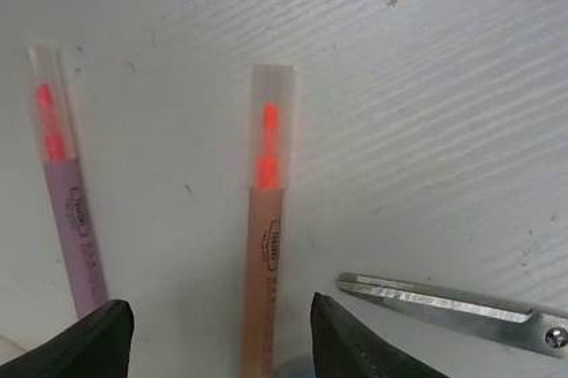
Depth reading at the orange marker at [271, 121]? (Unit: centimetres) Round it.

17 cm

